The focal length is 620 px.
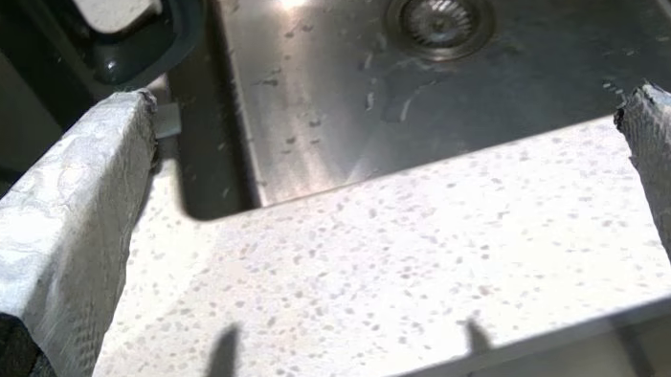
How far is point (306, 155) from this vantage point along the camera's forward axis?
0.61 m

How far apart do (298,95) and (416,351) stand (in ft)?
1.31

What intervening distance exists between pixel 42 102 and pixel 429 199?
0.18 m

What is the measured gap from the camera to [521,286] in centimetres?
29.2

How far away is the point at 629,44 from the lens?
2.072 feet

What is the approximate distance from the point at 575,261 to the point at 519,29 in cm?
42.0

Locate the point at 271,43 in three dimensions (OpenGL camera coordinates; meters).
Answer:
(-0.070, 0.159, -0.664)

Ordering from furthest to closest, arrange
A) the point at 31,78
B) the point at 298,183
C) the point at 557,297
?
1. the point at 298,183
2. the point at 557,297
3. the point at 31,78

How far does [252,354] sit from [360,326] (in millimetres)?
51

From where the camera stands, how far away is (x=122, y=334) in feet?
0.98

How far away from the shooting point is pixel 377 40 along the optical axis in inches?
25.96

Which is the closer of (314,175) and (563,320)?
(563,320)

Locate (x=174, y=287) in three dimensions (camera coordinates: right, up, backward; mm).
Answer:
(-78, -48, -306)

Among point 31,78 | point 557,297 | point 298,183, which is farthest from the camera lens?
point 298,183

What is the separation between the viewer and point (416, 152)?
0.60 m

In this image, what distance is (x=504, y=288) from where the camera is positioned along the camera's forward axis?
293 mm

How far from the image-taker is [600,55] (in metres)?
0.63

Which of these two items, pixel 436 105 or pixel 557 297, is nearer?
pixel 557 297

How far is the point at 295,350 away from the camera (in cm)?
28.8

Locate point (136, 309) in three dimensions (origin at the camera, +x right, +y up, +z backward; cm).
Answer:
(-9.6, -5.8, -30.3)

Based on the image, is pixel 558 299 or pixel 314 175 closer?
pixel 558 299

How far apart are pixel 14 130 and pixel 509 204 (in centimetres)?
22.5

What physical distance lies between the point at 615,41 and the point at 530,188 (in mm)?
405
